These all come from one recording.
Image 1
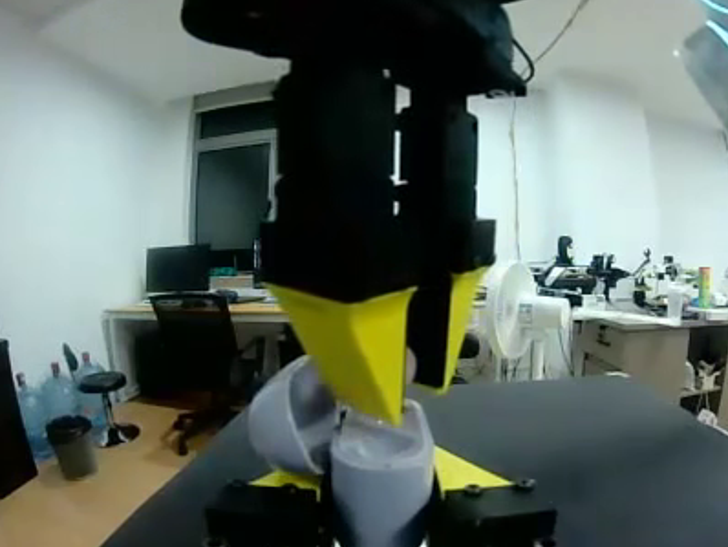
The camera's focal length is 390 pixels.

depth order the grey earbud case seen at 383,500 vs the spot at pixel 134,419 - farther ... The spot at pixel 134,419.
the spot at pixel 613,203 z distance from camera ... 8 ft.
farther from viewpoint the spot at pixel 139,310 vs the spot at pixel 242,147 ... The spot at pixel 242,147.
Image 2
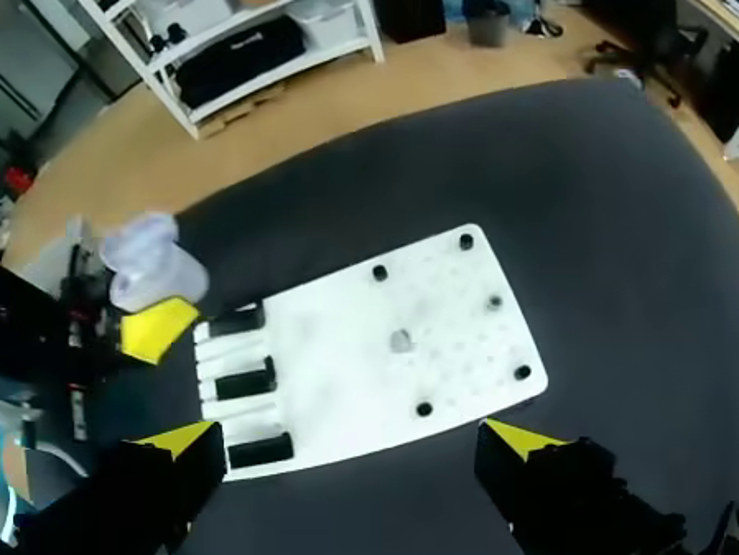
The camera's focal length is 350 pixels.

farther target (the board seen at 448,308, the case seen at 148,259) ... The board.
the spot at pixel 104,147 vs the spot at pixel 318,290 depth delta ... 6 ft.
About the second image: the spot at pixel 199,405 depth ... 1 ft.
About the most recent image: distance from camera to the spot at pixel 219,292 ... 1 ft.
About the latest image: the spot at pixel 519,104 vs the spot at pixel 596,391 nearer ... The spot at pixel 596,391.
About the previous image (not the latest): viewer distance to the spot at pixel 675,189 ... 8 ft.
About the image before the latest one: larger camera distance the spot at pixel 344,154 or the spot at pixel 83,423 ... The spot at pixel 83,423.
